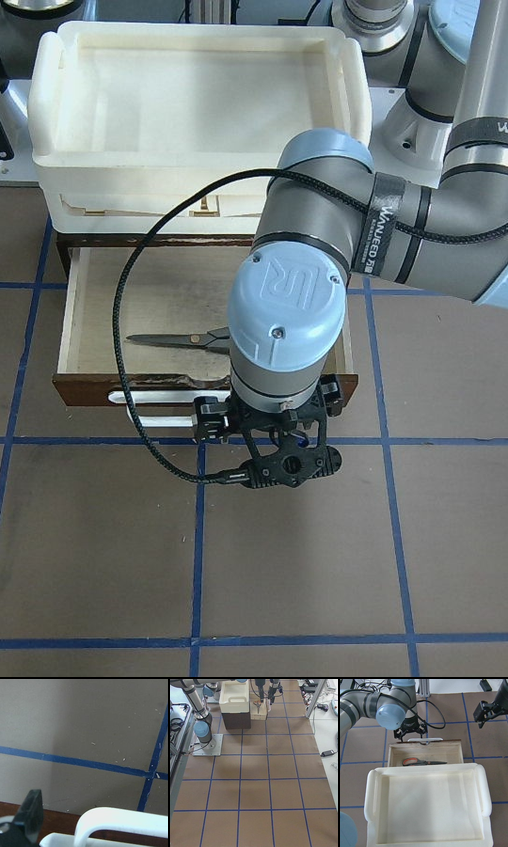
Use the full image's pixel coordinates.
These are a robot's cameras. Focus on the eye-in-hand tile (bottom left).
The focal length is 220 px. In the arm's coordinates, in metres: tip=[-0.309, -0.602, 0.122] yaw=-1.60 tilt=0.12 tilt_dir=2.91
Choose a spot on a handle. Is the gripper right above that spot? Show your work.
Handle: at (127, 821)
Going straight down, the gripper lands at: (106, 737)
Error right in the picture ≈ 0.017 m
Error up in the picture ≈ -0.047 m
Picture right, in the arm's axes = (cos(yaw), sin(yaw)) = (cos(-1.60), sin(-1.60)) = (-0.029, -1.000)
Picture up, in the arm's axes = (-sin(yaw), cos(yaw)) = (1.000, -0.029)
Move = error right · picture right + error up · picture up = 0.017 · (-0.029, -1.000) + (-0.047) · (1.000, -0.029) = (-0.047, -0.016) m
Goal = tip + move = (-0.309, -0.602) + (-0.047, -0.016) = (-0.356, -0.618) m
Distance to move = √((-0.047)² + (-0.016)²) = 0.050 m
Lined up (within 0.02 m)? 0.050 ≥ 0.02, so no
